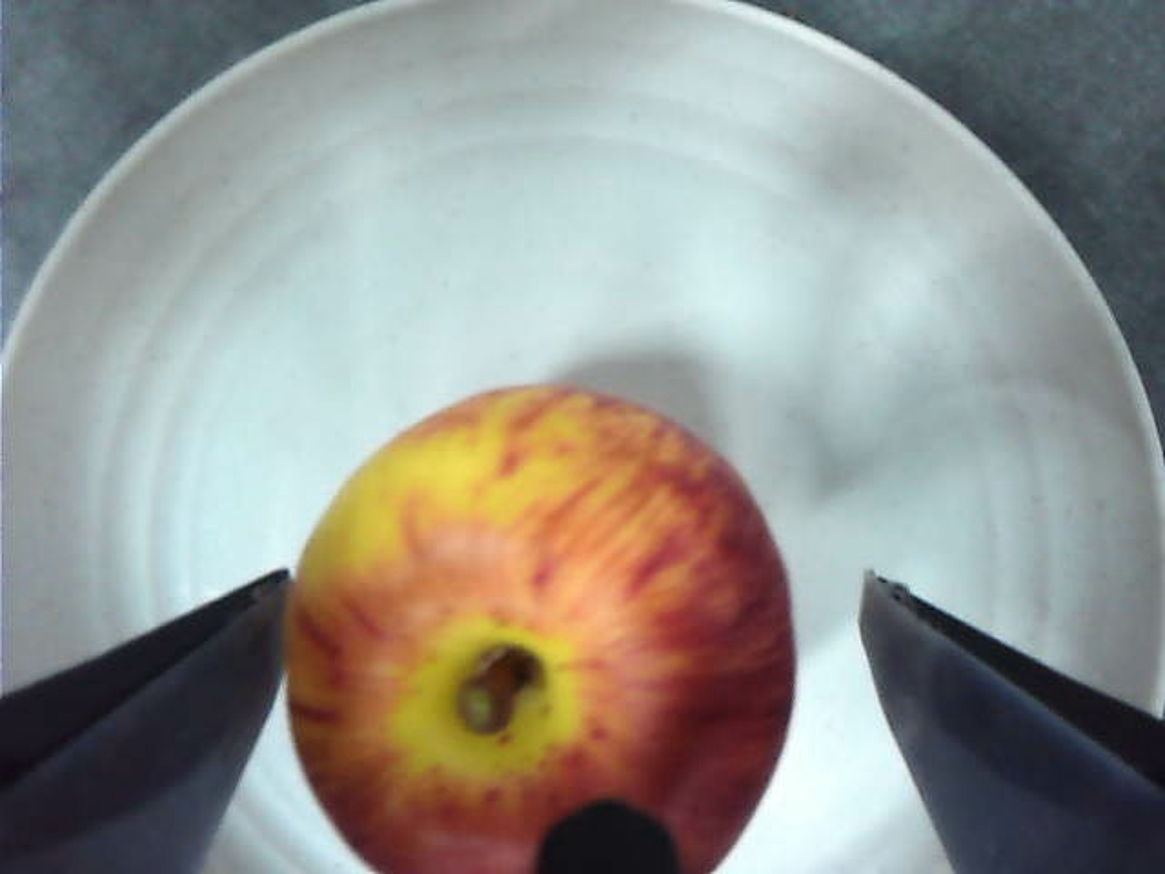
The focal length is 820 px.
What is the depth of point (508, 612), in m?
0.094
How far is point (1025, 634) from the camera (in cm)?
14.6
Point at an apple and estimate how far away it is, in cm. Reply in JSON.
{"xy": [539, 629], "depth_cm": 9.4}
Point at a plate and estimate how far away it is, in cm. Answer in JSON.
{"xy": [674, 204], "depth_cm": 14.7}
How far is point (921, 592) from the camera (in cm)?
14.9
